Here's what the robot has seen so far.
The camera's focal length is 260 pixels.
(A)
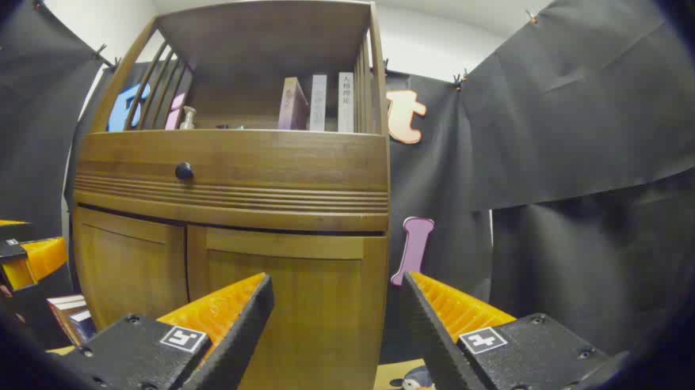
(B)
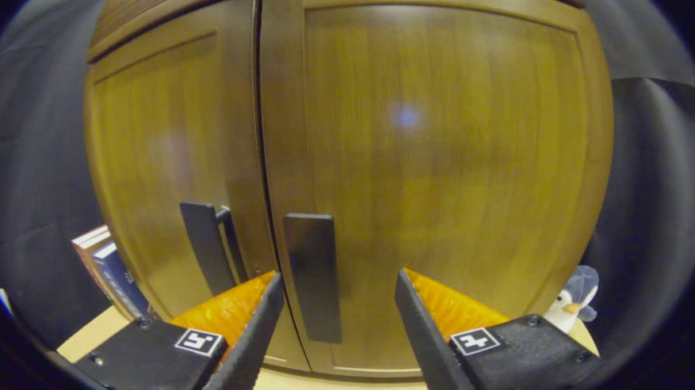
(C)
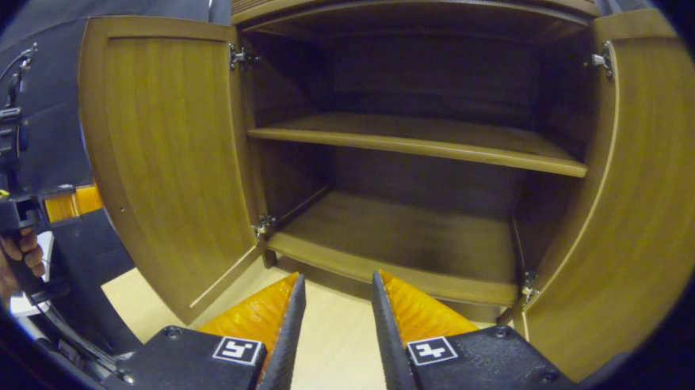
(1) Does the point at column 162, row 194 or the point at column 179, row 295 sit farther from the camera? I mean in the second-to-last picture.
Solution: The point at column 179, row 295 is further.
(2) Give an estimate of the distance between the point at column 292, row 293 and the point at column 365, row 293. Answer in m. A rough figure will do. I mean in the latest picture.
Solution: ~0.43 metres
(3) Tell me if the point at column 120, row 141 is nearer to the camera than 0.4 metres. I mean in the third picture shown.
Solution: yes
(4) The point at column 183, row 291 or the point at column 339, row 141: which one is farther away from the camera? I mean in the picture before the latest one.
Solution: The point at column 183, row 291, by depth.
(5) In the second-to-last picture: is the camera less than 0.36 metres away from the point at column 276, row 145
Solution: yes
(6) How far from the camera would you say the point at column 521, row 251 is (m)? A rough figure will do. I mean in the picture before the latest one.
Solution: About 0.17 metres from the camera.
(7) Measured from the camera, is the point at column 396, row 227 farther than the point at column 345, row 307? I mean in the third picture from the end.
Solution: yes
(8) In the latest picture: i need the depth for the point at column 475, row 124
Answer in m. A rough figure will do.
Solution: Estimated at 0.45 metres.
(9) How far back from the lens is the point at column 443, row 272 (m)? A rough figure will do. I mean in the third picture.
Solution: 0.45 metres or so.
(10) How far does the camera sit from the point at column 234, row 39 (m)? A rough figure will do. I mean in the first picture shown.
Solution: Approximately 0.57 metres.
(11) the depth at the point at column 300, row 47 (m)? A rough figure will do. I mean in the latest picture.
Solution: Maybe 0.46 metres.
